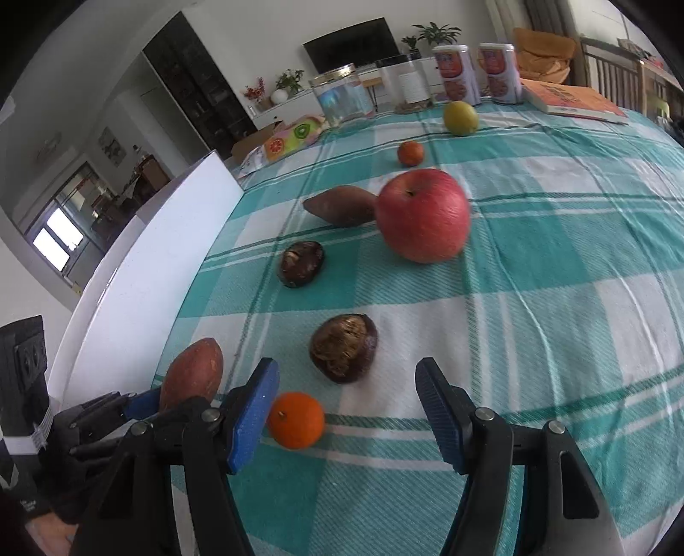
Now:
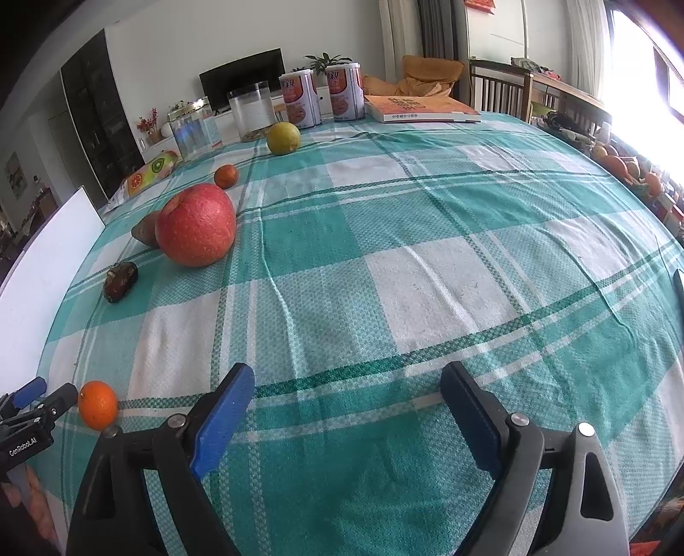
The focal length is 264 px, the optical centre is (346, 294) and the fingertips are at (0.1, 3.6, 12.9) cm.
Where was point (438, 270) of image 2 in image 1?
[644, 309]
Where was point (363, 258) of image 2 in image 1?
[593, 284]
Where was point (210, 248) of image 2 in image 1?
[453, 248]
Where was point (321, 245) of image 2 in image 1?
[554, 261]
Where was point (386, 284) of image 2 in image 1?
[613, 317]
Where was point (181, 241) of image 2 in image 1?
[428, 238]
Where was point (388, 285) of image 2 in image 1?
[615, 318]
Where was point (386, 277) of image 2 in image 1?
[613, 310]
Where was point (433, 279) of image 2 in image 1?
[641, 318]
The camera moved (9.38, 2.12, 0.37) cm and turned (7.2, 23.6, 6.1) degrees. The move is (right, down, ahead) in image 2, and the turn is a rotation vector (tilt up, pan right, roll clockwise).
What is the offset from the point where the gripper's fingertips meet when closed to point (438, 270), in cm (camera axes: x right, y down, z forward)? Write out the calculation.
In image 1: (644, 309)
Lens distortion: too large to triangulate
Depth ≈ 15.6 cm
Right of the camera ≈ 5.7 cm
Down from the camera ≈ -1.5 cm
Offset = (right, down, depth) - fingertips = (5.7, -1.5, 15.6) - (0.1, 3.6, 12.9) = (5.6, -5.1, 2.7) cm
Between the fingers? no
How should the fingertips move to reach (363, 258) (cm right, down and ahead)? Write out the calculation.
In image 1: (593, 284)
Lens distortion: too large to triangulate
Depth ≈ 17.1 cm
Right of the camera = (x - centre x) × depth / focal length = (363 - 346) × 17.1 / 264 = 1.1 cm
Down from the camera = (y - centre y) × depth / focal length = (258 - 294) × 17.1 / 264 = -2.3 cm
Offset = (right, down, depth) - fingertips = (1.1, -2.3, 17.1) - (0.1, 3.6, 12.9) = (1.0, -5.9, 4.2) cm
Between the fingers? no
